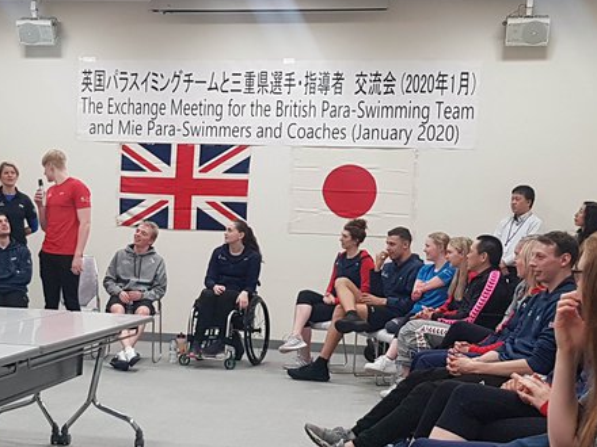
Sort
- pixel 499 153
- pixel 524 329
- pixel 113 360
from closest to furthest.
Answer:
pixel 524 329 < pixel 113 360 < pixel 499 153

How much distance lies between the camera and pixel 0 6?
8.71 metres

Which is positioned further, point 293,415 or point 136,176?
point 136,176

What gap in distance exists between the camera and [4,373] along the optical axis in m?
3.22

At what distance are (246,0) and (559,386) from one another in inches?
261

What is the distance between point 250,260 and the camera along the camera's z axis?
24.0 ft

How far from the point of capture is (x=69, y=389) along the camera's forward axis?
5787mm

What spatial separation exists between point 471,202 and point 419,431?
198 inches

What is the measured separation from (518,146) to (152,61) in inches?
125

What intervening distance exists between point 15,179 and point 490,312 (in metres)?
3.93

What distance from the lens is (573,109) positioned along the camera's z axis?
821 cm

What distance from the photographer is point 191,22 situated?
8.57 metres

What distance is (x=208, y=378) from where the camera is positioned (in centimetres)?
661

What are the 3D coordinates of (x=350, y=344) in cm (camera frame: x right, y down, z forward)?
(44, 102, 829)

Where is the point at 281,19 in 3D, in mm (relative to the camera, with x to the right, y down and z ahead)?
(-150, -1724, 8428)

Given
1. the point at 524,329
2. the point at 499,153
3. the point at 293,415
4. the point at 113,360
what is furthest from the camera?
the point at 499,153

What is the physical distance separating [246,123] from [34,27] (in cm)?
202

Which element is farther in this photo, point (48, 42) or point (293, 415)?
point (48, 42)

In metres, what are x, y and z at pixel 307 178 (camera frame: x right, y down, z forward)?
(0.07, -0.38, 8.43)

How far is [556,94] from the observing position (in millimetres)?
8217

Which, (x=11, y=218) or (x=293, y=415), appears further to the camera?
(x=11, y=218)

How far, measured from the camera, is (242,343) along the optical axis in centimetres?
733

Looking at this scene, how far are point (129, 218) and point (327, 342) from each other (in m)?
2.49
